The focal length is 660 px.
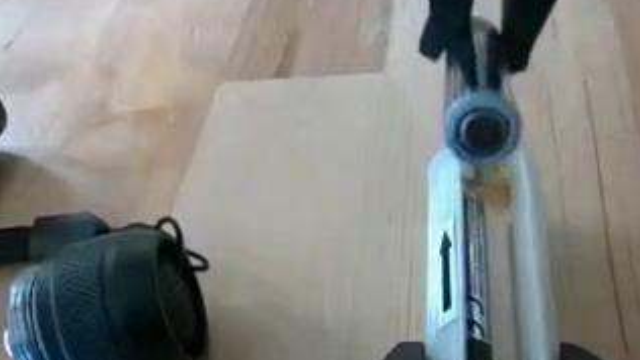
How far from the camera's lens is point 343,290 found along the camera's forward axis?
0.122 meters

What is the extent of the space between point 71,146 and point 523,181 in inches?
4.42

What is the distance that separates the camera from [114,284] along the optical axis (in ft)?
0.345

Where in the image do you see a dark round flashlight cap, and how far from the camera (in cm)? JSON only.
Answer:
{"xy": [106, 316], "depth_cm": 10.3}

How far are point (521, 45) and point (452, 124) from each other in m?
0.019

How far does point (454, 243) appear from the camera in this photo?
0.331 ft

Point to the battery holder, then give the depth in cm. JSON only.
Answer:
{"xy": [481, 302], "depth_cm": 9.4}

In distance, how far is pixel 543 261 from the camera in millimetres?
98

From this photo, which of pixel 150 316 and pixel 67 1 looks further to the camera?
pixel 67 1

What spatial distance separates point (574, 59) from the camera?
0.151 metres

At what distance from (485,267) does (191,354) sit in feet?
0.167

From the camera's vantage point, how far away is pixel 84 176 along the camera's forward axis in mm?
161

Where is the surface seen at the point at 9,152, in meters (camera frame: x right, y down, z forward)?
(-0.074, -0.006, 0.174)

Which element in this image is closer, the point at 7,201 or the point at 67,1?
the point at 7,201

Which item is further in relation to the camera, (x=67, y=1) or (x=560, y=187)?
(x=67, y=1)

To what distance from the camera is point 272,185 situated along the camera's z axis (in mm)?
146

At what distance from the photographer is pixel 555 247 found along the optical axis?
11.7 centimetres

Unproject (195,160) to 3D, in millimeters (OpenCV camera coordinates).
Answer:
(-27, -4, 156)

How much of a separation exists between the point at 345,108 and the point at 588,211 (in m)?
0.062
